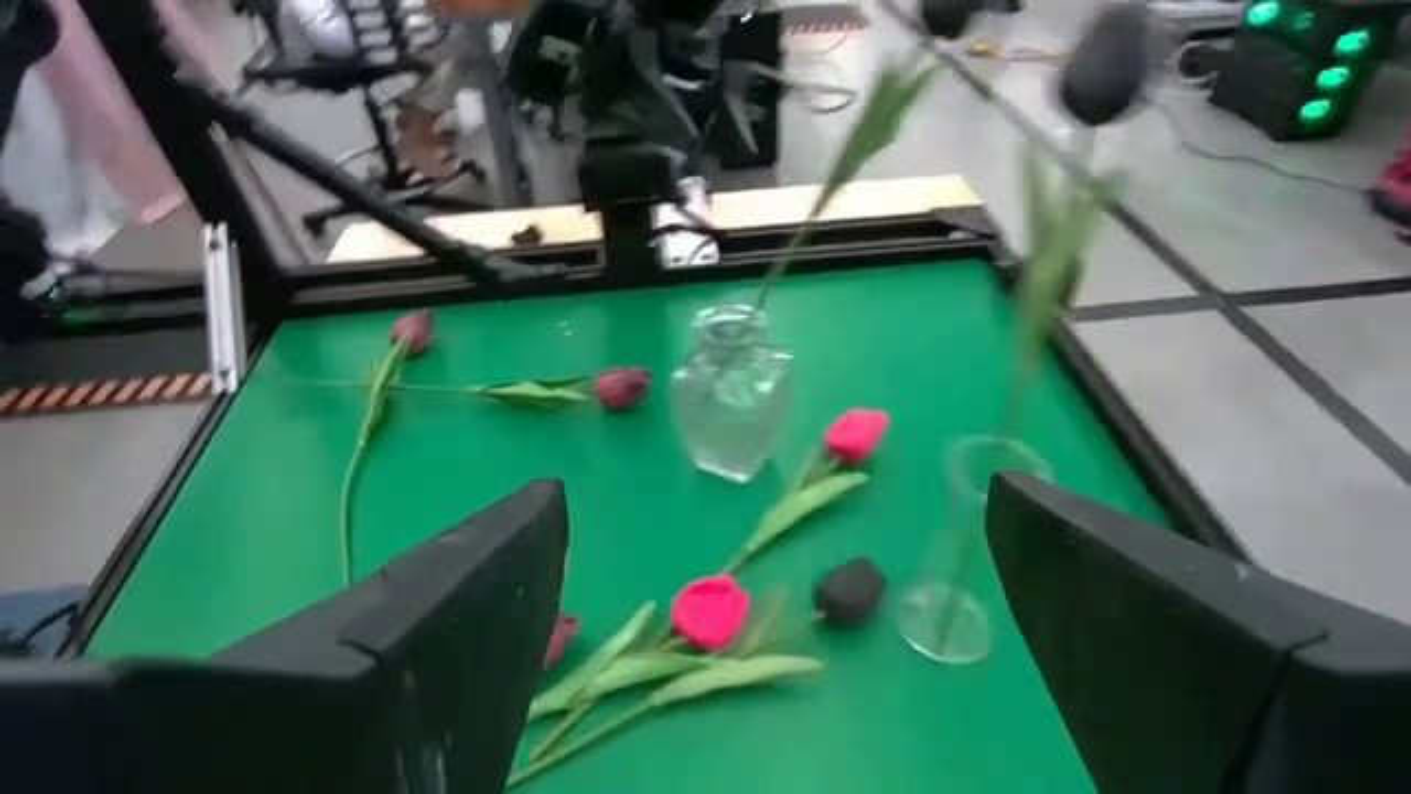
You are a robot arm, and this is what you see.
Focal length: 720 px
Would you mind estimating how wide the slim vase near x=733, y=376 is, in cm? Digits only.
8.1
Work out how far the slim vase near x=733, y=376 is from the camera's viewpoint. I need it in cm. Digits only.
46.5
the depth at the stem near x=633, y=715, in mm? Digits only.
402
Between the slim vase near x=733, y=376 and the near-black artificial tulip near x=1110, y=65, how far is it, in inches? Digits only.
10.4
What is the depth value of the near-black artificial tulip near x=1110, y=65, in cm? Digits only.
27.0
